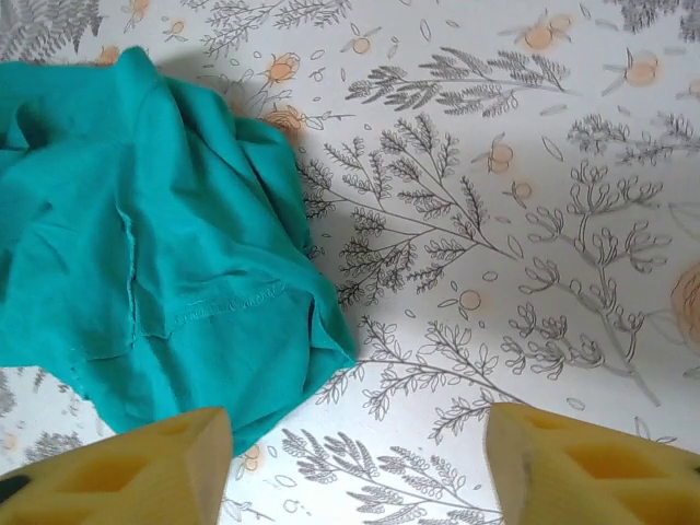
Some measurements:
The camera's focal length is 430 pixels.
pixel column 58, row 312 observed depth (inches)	7
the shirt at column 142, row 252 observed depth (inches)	8
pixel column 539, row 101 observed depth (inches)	8
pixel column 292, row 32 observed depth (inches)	10
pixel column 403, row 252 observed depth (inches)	8
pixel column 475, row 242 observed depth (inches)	8
